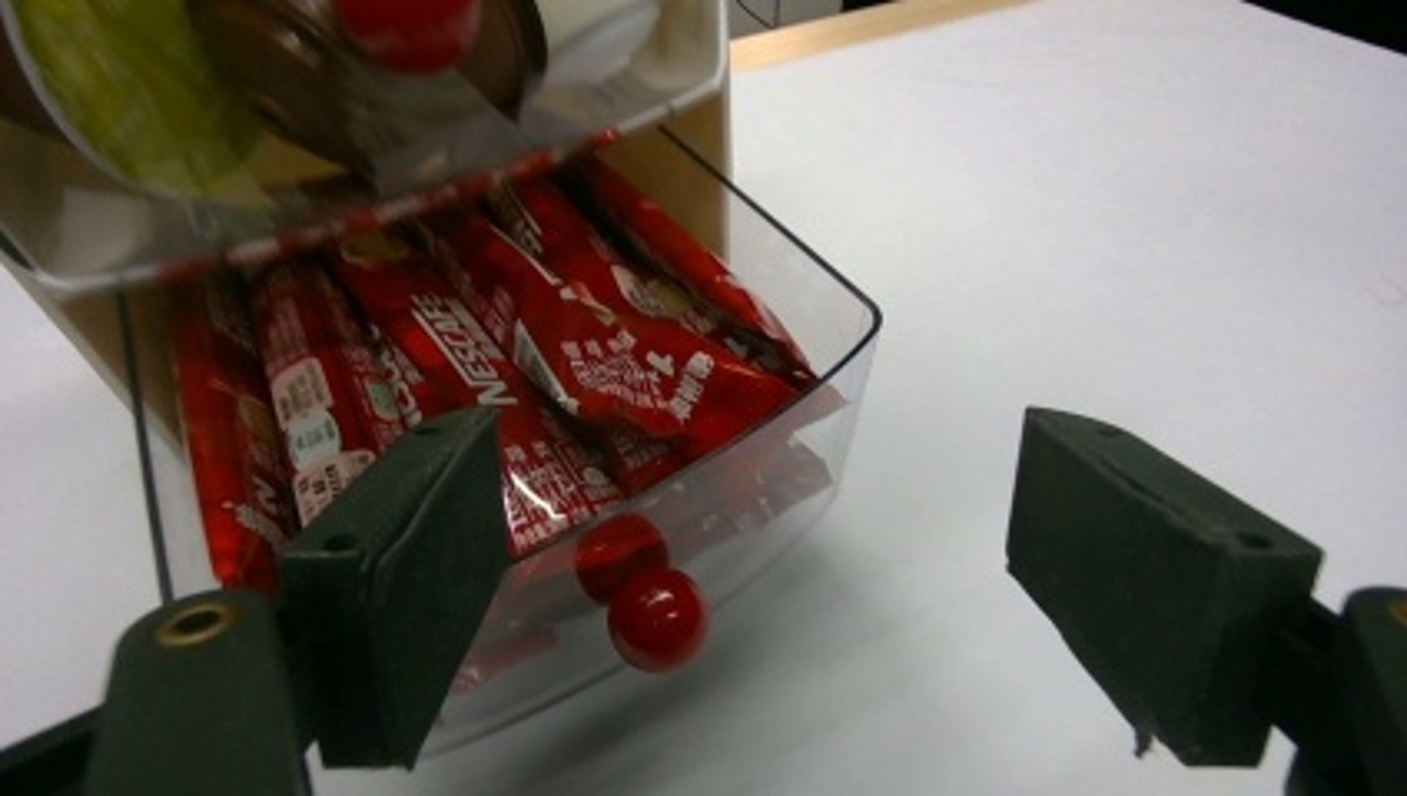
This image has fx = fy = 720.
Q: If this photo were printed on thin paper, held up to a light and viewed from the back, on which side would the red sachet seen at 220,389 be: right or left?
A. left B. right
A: B
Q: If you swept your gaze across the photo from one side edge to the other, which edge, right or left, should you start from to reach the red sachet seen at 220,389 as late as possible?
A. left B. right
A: B
